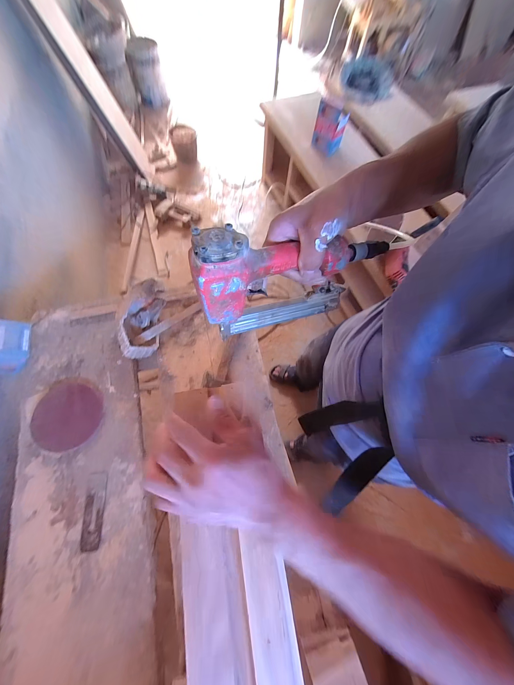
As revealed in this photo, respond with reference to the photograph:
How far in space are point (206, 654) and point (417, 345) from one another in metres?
0.38

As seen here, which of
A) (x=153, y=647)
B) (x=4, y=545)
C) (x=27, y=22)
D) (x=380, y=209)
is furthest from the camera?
(x=27, y=22)

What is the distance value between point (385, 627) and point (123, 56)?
3.02 m

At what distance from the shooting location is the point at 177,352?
2.370 ft

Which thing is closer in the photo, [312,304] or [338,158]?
[312,304]

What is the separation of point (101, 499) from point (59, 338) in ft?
1.55

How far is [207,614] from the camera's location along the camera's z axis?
25.8 centimetres

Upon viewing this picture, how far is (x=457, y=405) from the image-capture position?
8.36 inches

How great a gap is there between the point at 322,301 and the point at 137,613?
0.76 metres

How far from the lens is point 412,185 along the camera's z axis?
0.30 m

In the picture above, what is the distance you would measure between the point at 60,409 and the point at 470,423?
81.7cm

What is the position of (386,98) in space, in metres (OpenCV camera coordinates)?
(0.797, -1.504, 1.460)

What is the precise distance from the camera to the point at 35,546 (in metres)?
0.55

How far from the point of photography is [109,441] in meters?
0.63

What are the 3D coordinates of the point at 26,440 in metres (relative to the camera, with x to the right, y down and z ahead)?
(-0.599, 0.254, 0.617)

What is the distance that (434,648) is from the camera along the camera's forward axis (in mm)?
190

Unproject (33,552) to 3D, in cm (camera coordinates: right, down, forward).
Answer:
(-51.4, 48.3, 54.6)

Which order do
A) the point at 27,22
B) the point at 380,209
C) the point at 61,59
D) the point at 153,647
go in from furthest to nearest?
the point at 61,59 > the point at 27,22 > the point at 153,647 > the point at 380,209

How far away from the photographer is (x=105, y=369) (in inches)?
27.27

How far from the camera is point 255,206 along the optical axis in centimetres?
183.9

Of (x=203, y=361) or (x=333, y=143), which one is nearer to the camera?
(x=203, y=361)

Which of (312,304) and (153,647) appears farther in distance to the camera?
(153,647)

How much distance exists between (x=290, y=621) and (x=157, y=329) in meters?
0.68
